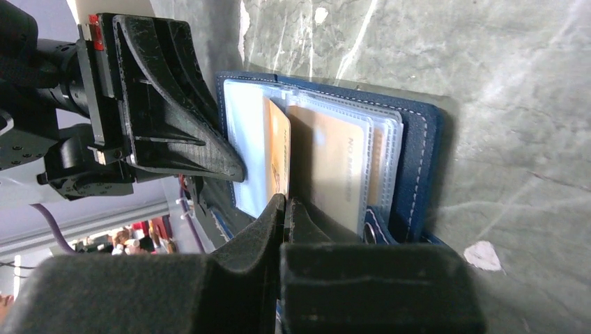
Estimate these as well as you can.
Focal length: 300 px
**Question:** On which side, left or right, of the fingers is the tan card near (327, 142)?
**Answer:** right

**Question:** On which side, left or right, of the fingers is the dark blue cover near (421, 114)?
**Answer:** right

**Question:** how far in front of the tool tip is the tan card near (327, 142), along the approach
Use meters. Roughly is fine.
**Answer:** 0.01

